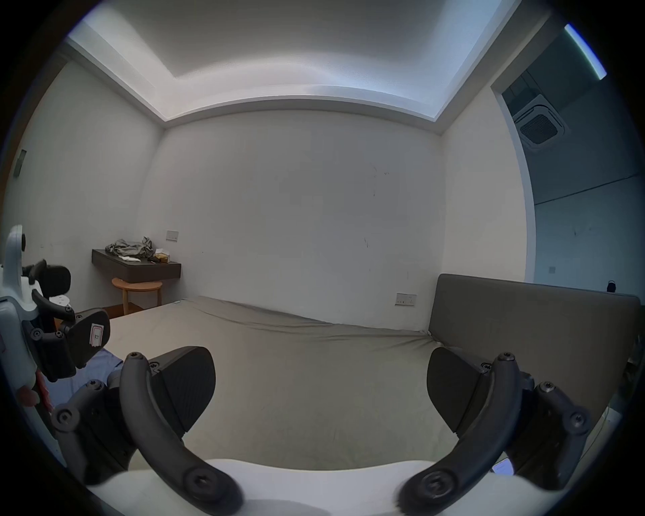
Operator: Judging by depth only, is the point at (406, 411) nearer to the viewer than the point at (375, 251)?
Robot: Yep
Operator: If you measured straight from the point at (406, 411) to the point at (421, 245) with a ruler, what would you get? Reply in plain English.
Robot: About 1.24 m, straight-line.
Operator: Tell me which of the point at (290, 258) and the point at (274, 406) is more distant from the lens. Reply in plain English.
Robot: The point at (290, 258), I'd say.
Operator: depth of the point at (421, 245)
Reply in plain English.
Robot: It's roughly 1.42 m from the lens.
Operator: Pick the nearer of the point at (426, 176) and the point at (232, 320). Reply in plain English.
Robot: The closer one is the point at (232, 320).
